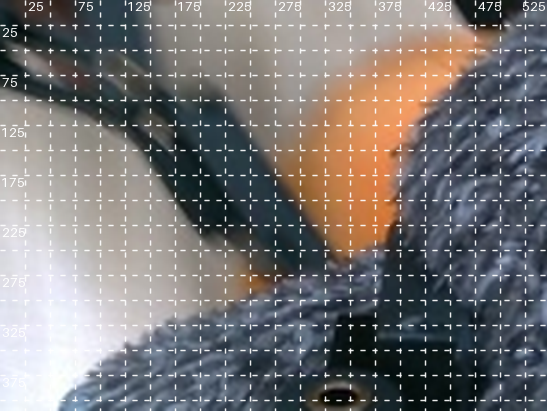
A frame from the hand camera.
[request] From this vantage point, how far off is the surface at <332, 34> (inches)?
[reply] That's 12 inches.
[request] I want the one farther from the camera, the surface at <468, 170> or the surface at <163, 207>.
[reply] The surface at <163, 207>.
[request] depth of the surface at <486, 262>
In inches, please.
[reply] Maybe 3 inches.
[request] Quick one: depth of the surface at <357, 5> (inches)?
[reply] Close to 12 inches.
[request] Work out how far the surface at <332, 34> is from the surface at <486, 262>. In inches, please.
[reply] My estimate is 9 inches.
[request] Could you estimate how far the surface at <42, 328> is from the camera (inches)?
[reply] Roughly 9 inches from the viewpoint.
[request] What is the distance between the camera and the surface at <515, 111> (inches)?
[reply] It's about 3 inches away.
